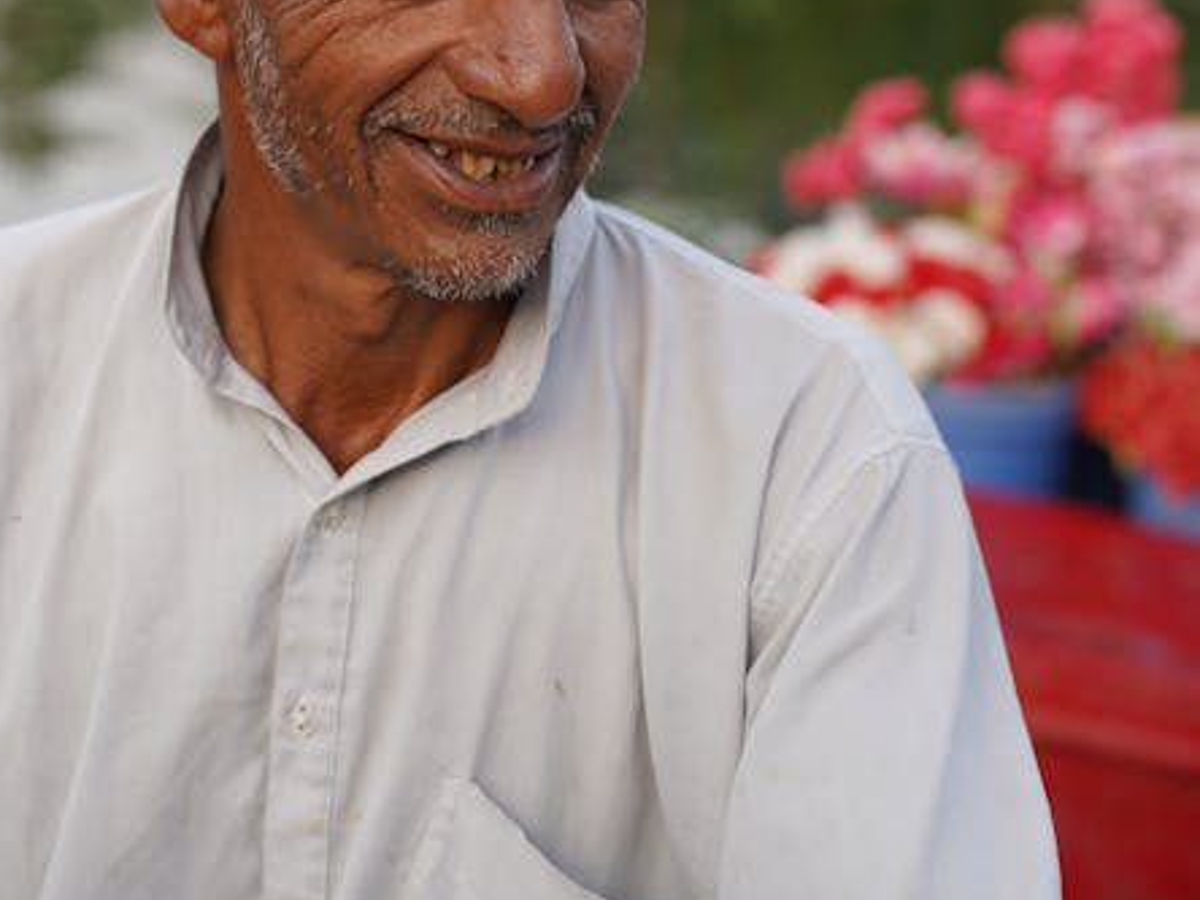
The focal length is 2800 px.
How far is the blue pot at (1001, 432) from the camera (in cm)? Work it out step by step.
Edges: (925, 400), (1075, 400)
Real span ≈ 17.6 cm
Apparent span = 1075 − 925 = 150 px
Depth = focal length × real span ÷ apparent span = 2800 × 17.6 ÷ 150 = 328.5 cm
